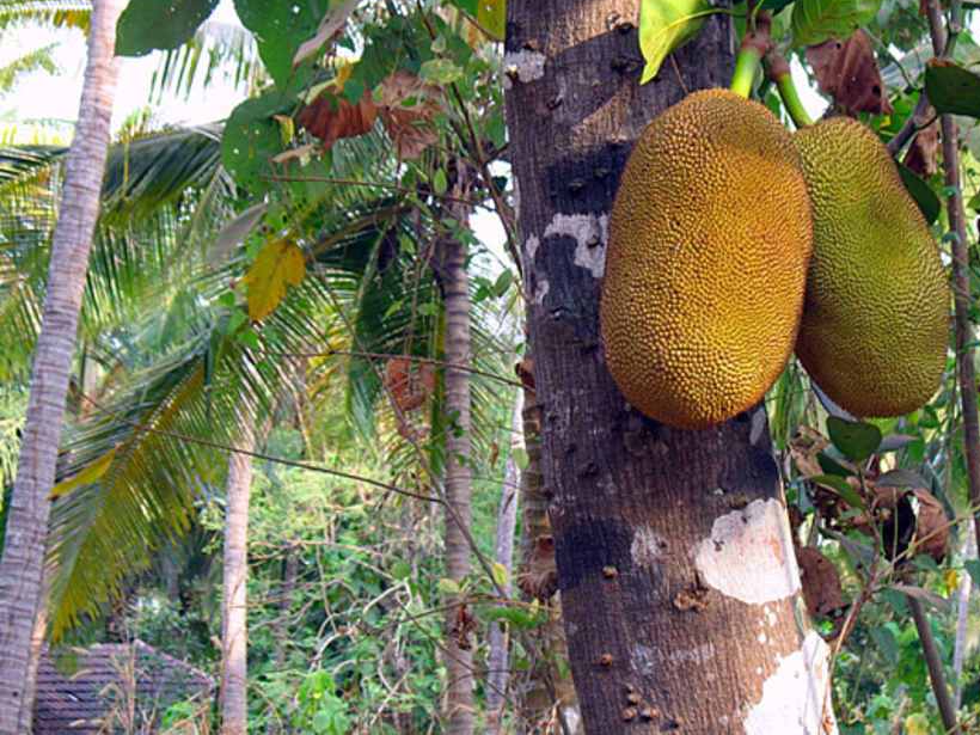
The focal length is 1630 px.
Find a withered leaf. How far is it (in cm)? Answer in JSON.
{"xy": [409, 111], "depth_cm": 223.6}
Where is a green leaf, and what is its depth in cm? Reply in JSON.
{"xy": [280, 0], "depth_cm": 213.2}
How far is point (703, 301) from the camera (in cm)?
148.7
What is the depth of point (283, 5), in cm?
213.7
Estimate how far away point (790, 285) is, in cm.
155.0
